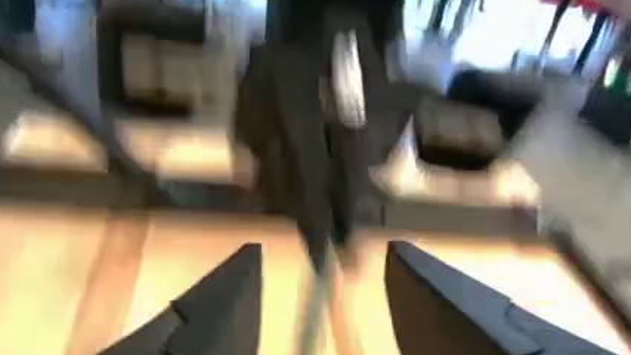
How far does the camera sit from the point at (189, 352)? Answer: 59 mm.
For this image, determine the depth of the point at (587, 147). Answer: 2609 mm.
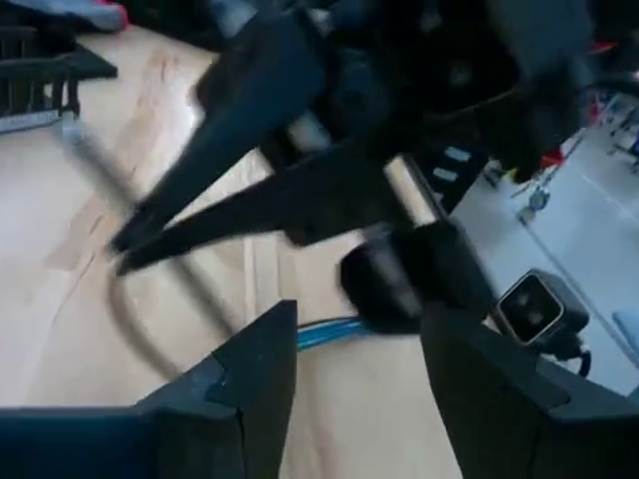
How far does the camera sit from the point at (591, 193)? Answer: 3836 mm.
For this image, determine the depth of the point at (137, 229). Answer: 115 mm.
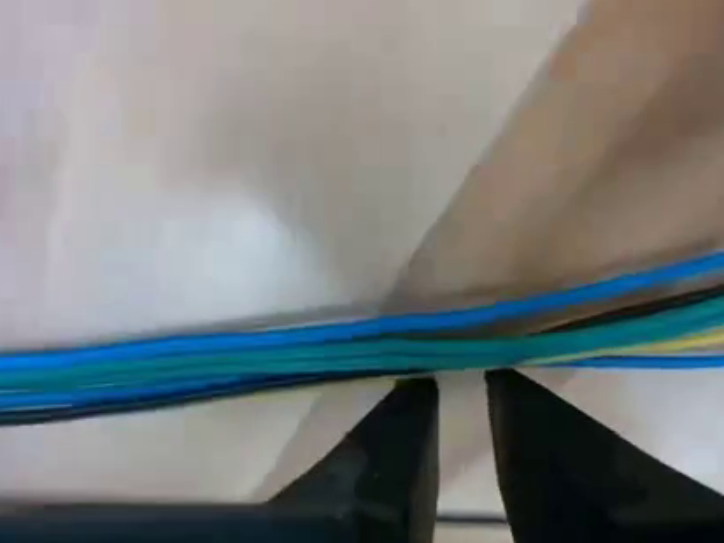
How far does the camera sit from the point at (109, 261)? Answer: 90 mm.
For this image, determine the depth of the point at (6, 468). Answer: 121 mm.
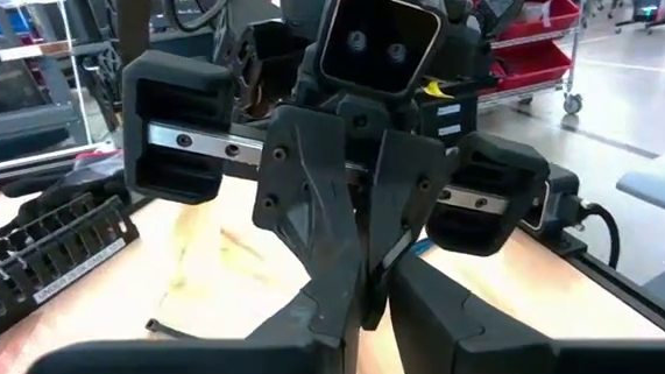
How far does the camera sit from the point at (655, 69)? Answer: 3332 mm.
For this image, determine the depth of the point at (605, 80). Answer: 3244 mm.
